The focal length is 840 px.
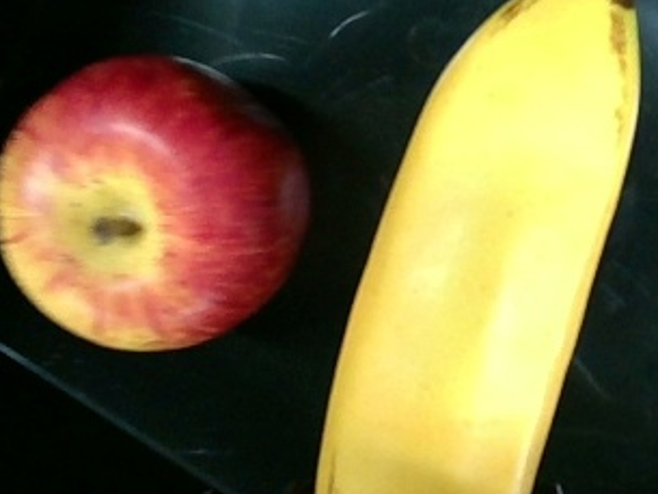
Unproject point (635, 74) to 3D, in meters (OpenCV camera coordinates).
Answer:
(0.049, -0.028, 0.127)

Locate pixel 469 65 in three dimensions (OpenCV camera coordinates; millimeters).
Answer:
(22, -29, 131)

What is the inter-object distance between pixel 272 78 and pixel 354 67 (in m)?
0.03

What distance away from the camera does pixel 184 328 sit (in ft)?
0.69

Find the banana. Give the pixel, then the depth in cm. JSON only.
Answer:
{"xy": [462, 365], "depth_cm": 12.8}

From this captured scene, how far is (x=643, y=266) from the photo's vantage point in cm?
23.9

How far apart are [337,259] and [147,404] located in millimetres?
84

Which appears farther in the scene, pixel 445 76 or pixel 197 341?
pixel 197 341

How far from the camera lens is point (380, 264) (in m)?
0.14

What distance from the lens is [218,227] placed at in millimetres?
198

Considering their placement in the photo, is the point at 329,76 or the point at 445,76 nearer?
the point at 445,76

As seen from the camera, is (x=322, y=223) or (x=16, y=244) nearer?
(x=16, y=244)

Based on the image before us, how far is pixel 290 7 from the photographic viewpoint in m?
0.25

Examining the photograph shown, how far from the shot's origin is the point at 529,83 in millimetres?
126

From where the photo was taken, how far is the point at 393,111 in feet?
0.81

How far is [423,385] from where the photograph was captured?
130mm

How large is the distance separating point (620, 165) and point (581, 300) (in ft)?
0.07

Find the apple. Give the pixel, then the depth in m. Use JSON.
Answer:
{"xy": [149, 201], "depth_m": 0.199}

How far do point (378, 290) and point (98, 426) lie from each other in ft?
0.62
